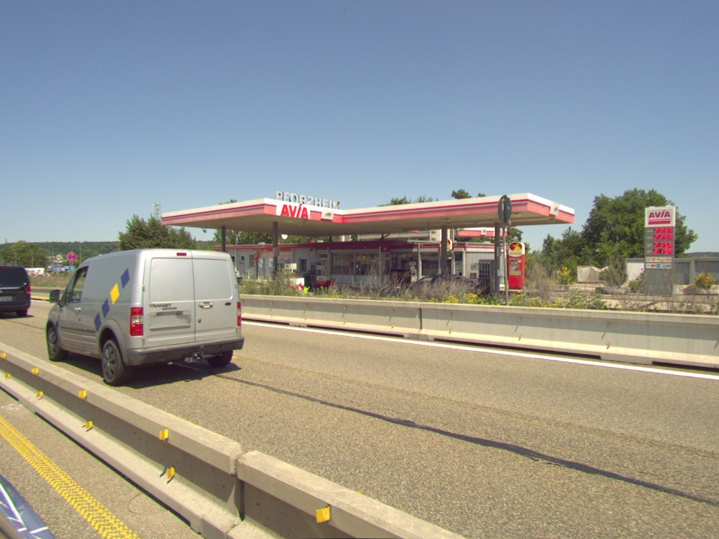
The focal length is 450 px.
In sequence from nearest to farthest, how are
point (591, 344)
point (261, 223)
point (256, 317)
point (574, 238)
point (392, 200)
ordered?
1. point (256, 317)
2. point (591, 344)
3. point (261, 223)
4. point (574, 238)
5. point (392, 200)

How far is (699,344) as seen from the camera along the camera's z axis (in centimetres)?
672

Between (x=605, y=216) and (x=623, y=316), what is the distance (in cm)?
5248

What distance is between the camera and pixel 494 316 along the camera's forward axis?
885 centimetres

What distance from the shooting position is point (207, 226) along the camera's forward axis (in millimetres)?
31741

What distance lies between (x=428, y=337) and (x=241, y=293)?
16.6 ft

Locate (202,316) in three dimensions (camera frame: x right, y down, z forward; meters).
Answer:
(-1.88, 0.55, 5.36)

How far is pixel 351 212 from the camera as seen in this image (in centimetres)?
2836

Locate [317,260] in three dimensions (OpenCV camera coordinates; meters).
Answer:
(-3.95, -0.81, 41.99)

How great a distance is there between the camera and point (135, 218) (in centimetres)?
5957

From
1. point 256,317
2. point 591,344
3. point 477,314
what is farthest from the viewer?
point 477,314

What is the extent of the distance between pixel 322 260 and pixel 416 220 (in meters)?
16.9

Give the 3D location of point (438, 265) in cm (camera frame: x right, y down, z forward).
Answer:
(609, -33, 3457)

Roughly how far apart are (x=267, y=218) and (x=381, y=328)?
17.4 meters

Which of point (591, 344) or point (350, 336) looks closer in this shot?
point (591, 344)

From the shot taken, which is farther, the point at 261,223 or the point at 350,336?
the point at 261,223

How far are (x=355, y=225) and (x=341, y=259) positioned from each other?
12.7 m

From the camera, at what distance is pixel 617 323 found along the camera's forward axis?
744 centimetres

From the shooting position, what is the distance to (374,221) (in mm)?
27139

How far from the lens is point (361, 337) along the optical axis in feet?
34.2

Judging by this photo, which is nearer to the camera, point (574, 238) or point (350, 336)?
point (350, 336)

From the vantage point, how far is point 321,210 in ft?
90.1

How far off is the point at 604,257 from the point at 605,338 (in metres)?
49.0
